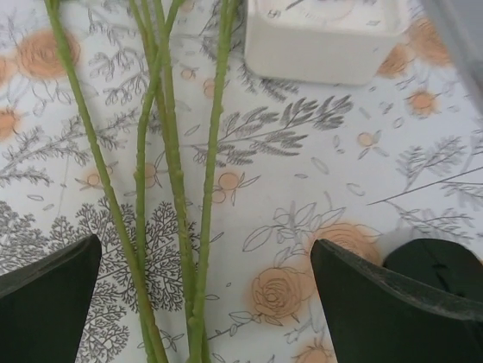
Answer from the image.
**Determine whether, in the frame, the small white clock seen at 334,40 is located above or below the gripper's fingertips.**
Above

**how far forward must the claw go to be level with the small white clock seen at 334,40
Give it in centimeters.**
About 10.6 centimeters

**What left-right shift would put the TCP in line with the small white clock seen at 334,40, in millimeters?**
Right: 70 millimeters

